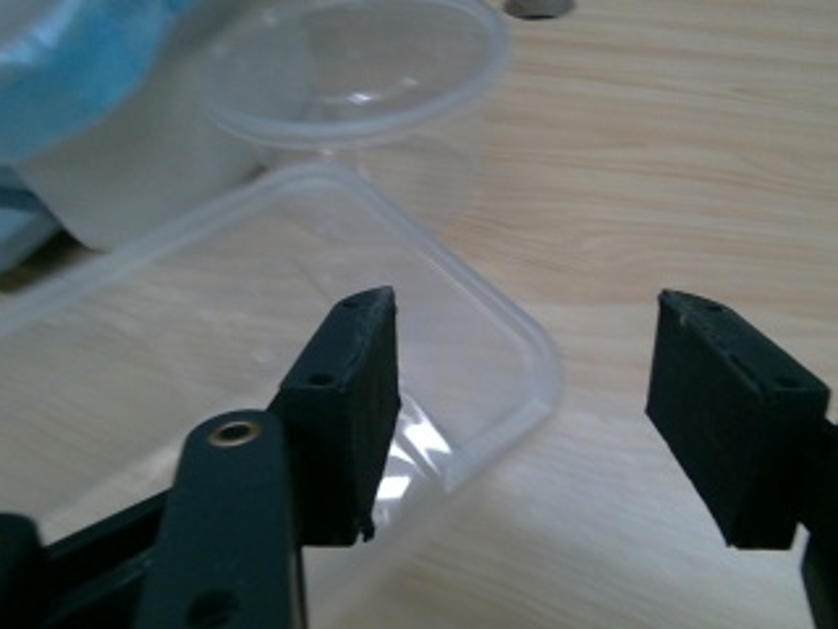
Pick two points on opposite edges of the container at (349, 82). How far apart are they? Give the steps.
Actual size ≈ 13.2 cm
Opposite edges: (210, 51), (480, 117)
Size in the image = √((480 − 210)² + (117 − 51)²) = 278 px
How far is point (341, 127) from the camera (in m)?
0.299
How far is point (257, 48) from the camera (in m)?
0.268
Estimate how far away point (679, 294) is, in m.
0.099
